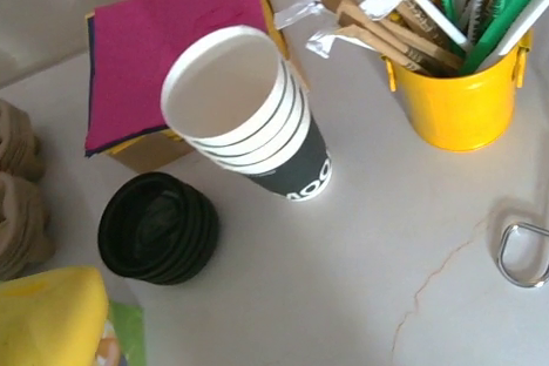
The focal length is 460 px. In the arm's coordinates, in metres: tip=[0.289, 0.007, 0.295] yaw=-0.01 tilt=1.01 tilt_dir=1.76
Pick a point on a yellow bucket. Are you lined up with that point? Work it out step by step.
Yellow bucket: pixel (459, 114)
Going straight down, the gripper lands at: (446, 361)
Offset right in the picture ≈ 0.032 m
Offset up in the picture ≈ 0.160 m
Picture right, in the arm's axes = (cos(yaw), sin(yaw)) = (cos(-0.01), sin(-0.01)) = (1.000, -0.010)
Picture up, in the arm's axes = (-sin(yaw), cos(yaw)) = (0.010, 1.000)
Move = offset right * picture right + offset up * picture up = 0.032 * (1.000, -0.010) + 0.160 * (0.010, 1.000) = (0.034, 0.160) m
Target = tip + move = (0.289, 0.007) + (0.034, 0.160) = (0.323, 0.167) m
Distance to move = sqrt(0.034^2 + 0.160^2) = 0.164 m
Lined up (within 0.02 m)? 0.164 >= 0.02, so no
